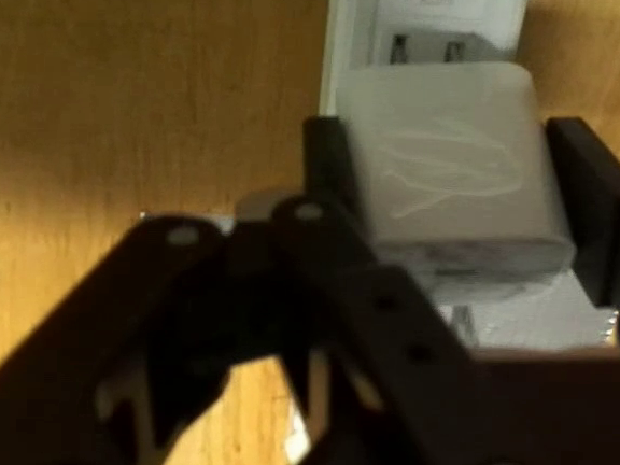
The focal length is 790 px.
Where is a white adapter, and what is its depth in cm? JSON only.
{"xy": [438, 146], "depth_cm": 15.9}
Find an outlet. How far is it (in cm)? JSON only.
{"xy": [433, 15], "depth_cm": 18.0}
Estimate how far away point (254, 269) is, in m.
0.119
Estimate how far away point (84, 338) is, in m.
0.094
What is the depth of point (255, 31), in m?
0.208
